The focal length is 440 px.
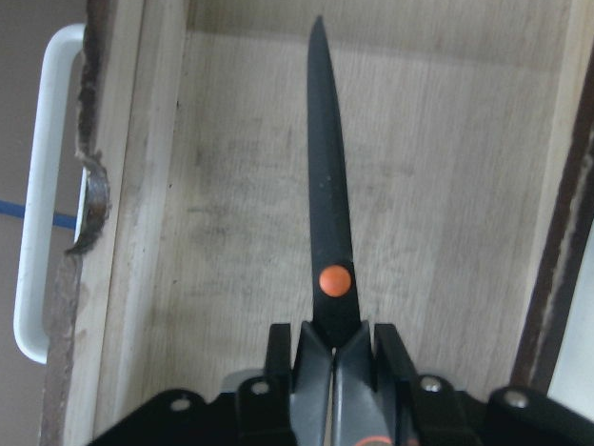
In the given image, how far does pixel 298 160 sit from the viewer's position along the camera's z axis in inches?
9.40

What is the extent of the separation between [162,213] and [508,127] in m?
0.194

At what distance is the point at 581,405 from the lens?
0.568 feet

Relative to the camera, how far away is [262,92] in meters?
0.237

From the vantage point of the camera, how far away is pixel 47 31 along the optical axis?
339 mm

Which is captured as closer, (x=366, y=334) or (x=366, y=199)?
(x=366, y=334)

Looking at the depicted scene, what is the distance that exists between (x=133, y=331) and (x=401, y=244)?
5.85 inches

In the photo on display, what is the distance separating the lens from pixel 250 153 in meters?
0.239

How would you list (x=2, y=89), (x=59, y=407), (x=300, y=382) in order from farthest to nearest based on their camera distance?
(x=2, y=89)
(x=59, y=407)
(x=300, y=382)

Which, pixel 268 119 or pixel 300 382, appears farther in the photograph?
pixel 268 119

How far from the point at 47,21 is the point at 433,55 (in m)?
0.293

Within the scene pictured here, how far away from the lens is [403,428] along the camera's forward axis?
0.120m

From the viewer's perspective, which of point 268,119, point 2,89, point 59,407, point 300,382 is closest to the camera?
point 300,382

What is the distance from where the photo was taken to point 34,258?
0.718 feet

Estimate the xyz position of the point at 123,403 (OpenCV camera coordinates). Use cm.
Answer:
(-9.0, 9.4, 22.9)

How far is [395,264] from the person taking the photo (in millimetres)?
242

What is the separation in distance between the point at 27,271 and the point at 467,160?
23.4 centimetres

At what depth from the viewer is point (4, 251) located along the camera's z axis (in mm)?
344

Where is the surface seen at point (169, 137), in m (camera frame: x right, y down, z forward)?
(-0.068, -0.045, 0.235)

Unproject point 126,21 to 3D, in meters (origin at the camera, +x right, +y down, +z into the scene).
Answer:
(-0.074, -0.088, 0.191)

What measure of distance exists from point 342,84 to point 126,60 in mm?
108

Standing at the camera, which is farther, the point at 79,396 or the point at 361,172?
the point at 361,172

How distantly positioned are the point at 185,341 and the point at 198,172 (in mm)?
93
